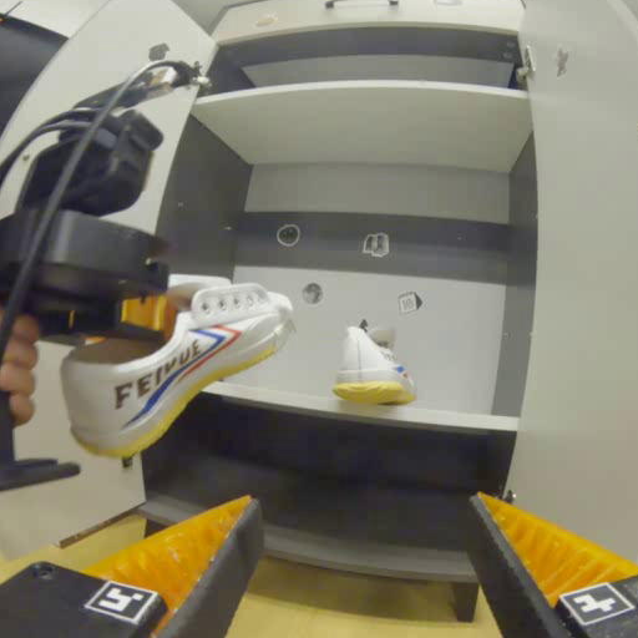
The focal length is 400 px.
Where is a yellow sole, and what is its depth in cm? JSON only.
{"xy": [373, 393], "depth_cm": 38.7}
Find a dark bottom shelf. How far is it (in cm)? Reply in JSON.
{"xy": [333, 540], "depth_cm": 42.8}
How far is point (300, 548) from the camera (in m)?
0.400
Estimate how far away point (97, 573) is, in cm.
7.6
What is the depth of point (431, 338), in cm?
65.9
